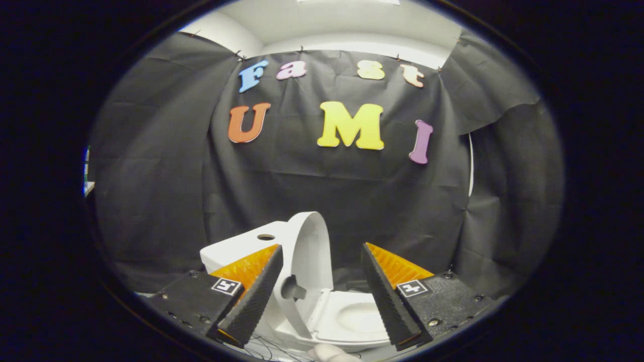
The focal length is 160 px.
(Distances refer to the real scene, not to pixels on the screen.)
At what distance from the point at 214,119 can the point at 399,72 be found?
4.818ft

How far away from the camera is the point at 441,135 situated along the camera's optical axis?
0.862 m

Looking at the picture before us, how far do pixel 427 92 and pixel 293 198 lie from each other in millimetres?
1347

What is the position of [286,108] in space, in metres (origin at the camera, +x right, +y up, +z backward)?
(-0.271, 0.581, -0.961)

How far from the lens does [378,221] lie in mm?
1010

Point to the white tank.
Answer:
(242,249)

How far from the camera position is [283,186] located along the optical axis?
39.78 inches

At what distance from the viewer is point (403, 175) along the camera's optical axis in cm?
95.8

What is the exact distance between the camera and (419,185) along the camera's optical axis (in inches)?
37.38

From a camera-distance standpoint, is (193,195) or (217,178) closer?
(193,195)

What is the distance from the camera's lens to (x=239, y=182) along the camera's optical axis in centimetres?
98.1

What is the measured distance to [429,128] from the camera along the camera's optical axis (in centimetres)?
87.4

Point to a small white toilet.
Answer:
[347, 322]

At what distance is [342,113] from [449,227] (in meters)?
1.151

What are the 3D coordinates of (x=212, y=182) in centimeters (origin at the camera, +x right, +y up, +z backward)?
(-83.8, 0.9, -97.6)

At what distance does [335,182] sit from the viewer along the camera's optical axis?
0.993 meters

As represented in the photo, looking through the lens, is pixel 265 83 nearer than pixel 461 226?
No

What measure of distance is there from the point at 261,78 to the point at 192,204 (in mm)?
1192
